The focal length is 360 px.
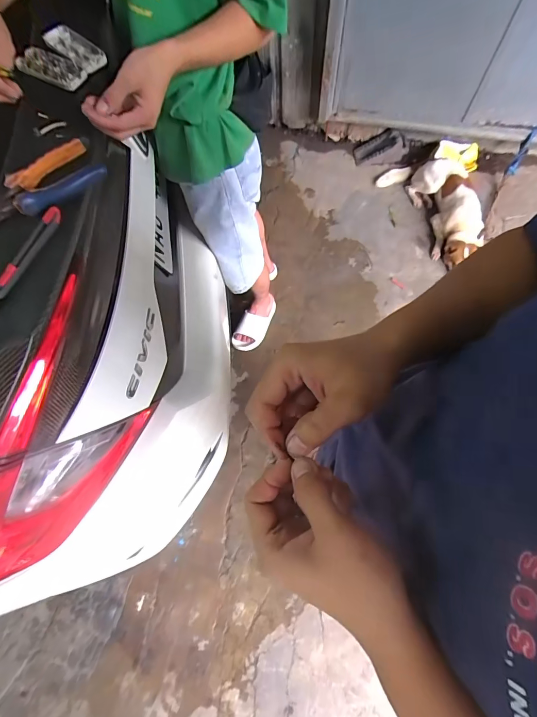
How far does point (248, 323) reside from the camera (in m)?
1.473

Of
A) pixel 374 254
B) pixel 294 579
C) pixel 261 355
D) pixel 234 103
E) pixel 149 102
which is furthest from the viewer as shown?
pixel 374 254

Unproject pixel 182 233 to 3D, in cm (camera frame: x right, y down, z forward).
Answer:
(-23.4, -34.0, 97.9)

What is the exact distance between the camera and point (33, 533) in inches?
21.76

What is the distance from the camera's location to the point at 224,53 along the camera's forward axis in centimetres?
55.9

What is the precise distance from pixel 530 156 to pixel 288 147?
122.2 cm

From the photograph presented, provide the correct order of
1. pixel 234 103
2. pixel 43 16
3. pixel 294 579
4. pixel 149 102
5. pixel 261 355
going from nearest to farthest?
1. pixel 294 579
2. pixel 149 102
3. pixel 234 103
4. pixel 43 16
5. pixel 261 355

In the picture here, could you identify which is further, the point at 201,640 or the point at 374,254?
the point at 374,254

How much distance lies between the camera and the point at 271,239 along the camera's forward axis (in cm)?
167.6

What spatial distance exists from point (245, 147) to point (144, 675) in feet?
5.049

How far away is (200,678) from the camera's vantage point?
1133mm

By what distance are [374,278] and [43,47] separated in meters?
1.375

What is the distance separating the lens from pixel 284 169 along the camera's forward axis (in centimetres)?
195.2

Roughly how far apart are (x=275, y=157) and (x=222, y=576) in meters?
1.987

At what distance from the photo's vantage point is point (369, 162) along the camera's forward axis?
1905mm

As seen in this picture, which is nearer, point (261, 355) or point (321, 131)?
point (261, 355)

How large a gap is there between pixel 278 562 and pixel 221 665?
123.9cm

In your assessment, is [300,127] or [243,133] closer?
[243,133]

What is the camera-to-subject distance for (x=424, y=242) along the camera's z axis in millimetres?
1738

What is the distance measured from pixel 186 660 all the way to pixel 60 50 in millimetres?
1553

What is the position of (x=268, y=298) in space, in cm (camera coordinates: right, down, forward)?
(0.1, -25.1, 151.7)

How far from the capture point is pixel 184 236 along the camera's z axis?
0.984m

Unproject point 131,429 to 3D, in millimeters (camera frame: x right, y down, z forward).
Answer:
(-257, 133, 676)
